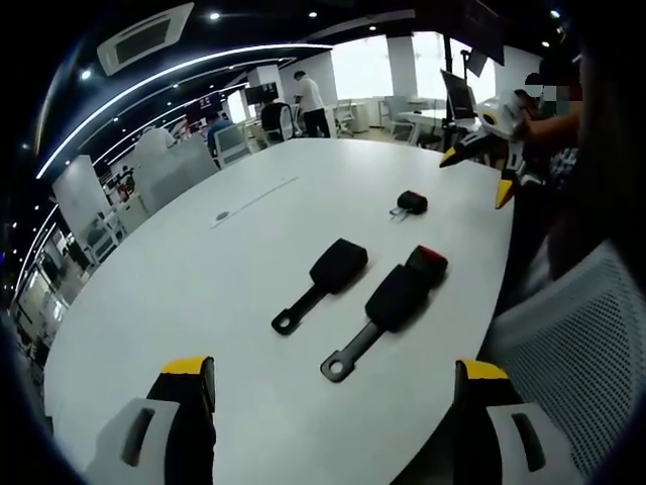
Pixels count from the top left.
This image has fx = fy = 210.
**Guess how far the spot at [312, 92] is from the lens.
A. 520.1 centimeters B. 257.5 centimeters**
B

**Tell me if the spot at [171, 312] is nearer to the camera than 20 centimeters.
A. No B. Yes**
A

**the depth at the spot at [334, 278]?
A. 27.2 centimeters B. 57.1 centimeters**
A

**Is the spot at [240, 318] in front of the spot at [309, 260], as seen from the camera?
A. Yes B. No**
A

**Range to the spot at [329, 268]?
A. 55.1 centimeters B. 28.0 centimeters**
B

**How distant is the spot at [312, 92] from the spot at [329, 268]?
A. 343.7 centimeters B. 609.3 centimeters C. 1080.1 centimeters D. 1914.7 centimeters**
A

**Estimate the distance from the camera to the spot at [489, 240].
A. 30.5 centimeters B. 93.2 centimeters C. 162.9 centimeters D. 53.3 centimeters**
A

